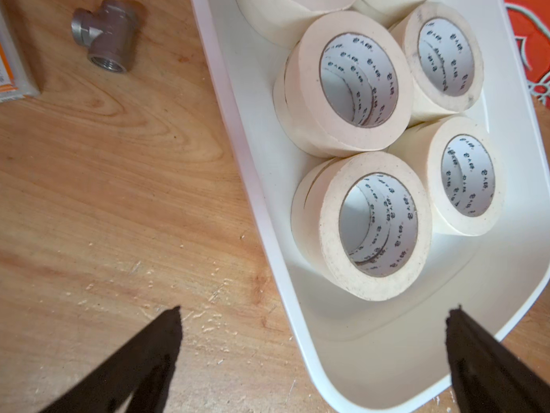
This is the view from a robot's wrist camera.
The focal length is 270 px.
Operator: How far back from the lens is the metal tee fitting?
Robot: 204 millimetres
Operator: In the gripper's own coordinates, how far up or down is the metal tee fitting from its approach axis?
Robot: 84 millimetres up
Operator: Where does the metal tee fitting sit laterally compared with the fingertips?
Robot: 155 millimetres to the left
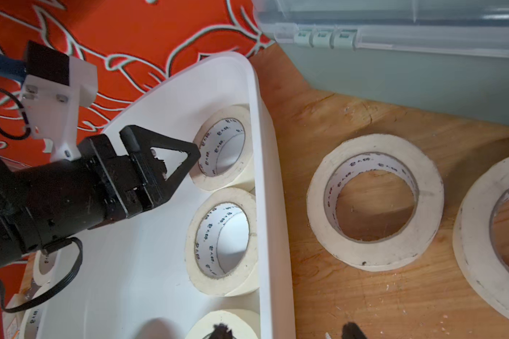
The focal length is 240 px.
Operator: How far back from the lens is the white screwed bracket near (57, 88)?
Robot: 226 millimetres
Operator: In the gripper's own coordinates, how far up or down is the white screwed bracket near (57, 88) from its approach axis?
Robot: 72 millimetres up
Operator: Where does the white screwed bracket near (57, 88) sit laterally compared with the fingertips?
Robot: 213 millimetres to the left
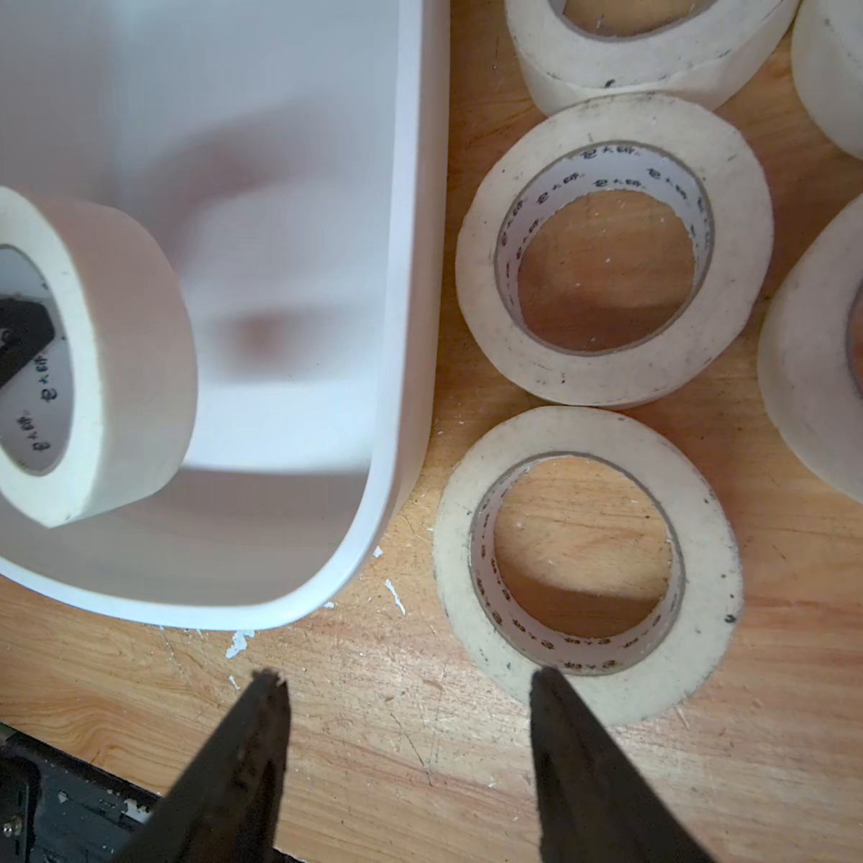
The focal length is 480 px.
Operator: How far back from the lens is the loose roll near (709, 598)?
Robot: 171 millimetres
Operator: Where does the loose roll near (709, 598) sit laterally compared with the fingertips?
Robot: 106 millimetres to the right
